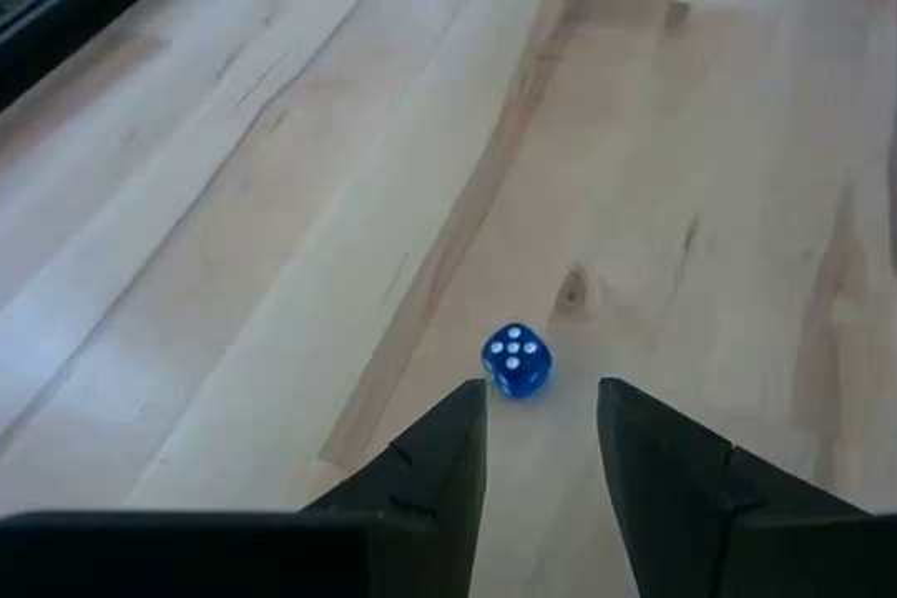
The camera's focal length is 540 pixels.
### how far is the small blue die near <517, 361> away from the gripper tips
2.5 centimeters

